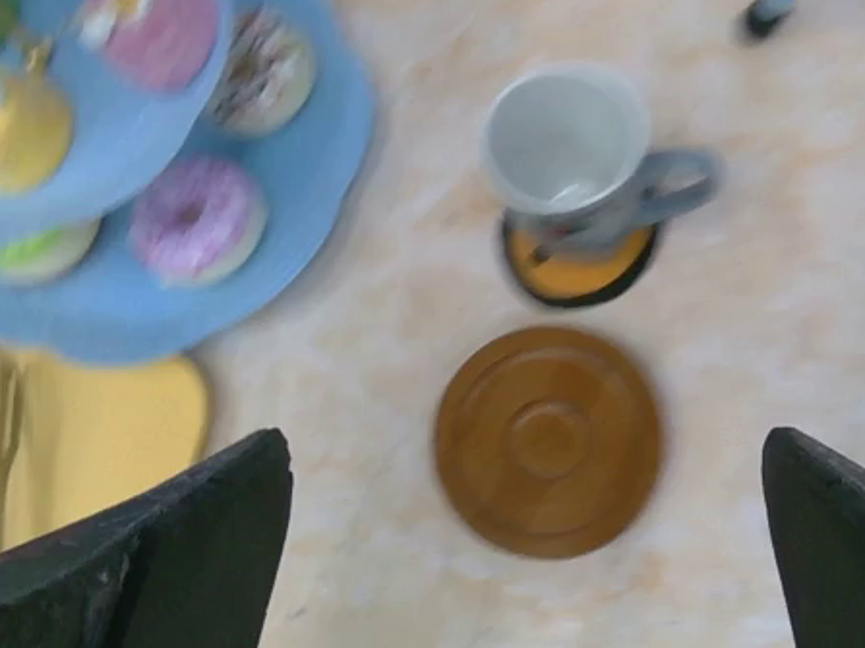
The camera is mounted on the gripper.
The side offset from the fingertips to the brown coaster located at column 550, row 420 works out to 5 millimeters right.
The brown coaster located at column 550, row 420 is at a depth of 393 millimeters.
